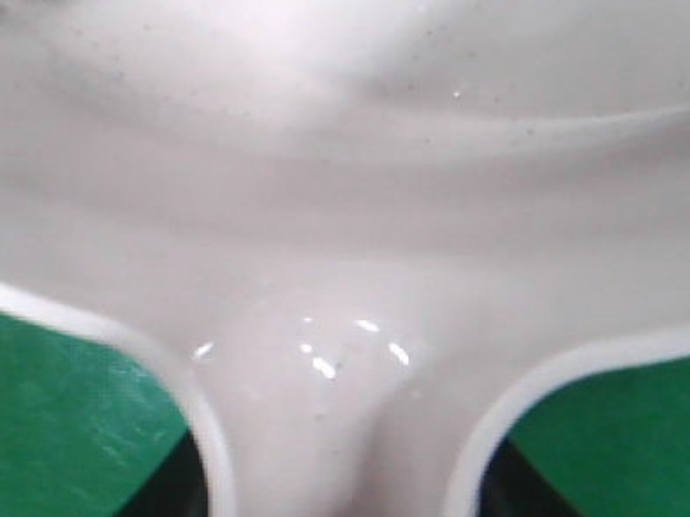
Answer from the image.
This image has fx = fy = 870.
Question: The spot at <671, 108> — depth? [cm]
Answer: The camera is 13.7 centimeters from the spot at <671, 108>.

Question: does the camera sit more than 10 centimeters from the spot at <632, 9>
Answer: Yes

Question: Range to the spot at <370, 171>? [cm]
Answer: The spot at <370, 171> sits about 14.0 centimeters away.

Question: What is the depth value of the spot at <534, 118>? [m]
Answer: The spot at <534, 118> sits about 0.141 meters away.

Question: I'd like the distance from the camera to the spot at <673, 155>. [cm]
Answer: About 13.1 centimeters from the camera.

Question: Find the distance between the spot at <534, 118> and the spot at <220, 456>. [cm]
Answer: About 7.5 centimeters apart.

